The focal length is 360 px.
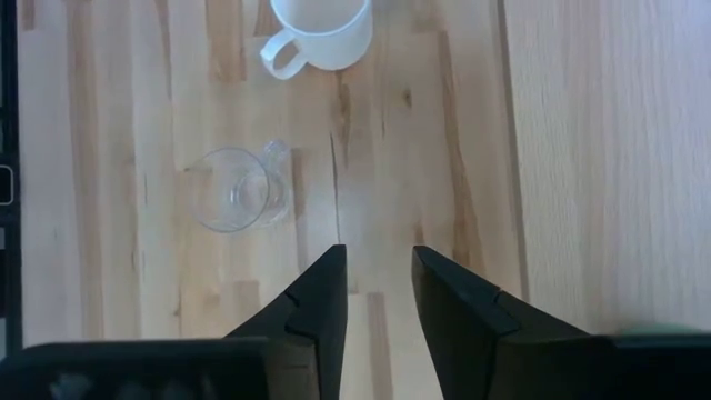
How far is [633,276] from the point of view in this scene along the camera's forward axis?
0.214 metres

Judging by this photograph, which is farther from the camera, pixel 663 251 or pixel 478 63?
pixel 478 63

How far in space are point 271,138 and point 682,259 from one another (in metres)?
0.350

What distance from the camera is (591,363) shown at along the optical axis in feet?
0.138

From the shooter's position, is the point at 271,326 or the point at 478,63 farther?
the point at 478,63

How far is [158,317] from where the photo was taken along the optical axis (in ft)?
1.279

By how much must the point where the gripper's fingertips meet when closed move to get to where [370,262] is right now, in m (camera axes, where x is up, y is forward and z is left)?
(-0.047, 0.265, -0.008)

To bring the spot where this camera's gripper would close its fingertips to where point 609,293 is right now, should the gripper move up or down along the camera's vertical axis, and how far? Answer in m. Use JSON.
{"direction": "down", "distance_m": 0.038}

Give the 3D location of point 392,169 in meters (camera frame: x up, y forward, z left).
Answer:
(0.031, 0.377, -0.041)

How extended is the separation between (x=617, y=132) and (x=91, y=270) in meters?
0.502

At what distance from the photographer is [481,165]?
36.9 centimetres

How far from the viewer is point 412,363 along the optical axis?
0.364 meters

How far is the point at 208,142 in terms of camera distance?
39.6cm

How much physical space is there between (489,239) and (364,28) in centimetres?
23.7

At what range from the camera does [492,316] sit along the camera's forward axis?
6.6 centimetres

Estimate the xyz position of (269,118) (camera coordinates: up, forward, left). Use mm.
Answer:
(88, 391, 90)

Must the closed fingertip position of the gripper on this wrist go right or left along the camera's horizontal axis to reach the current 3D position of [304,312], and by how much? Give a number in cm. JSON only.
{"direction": "left", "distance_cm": 1.9}

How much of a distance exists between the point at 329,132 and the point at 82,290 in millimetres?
326

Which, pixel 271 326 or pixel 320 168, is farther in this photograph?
pixel 320 168

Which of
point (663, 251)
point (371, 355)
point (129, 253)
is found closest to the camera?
point (663, 251)

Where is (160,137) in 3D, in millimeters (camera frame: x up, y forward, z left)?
(69, 401, 214)

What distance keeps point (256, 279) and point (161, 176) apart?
0.156m

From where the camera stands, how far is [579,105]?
222 mm

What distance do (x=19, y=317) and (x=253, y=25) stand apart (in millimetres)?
420

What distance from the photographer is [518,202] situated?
22.5 cm

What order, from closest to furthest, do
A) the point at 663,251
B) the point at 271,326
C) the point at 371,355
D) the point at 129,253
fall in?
1. the point at 271,326
2. the point at 663,251
3. the point at 371,355
4. the point at 129,253

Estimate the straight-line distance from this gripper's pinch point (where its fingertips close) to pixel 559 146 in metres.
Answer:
0.171
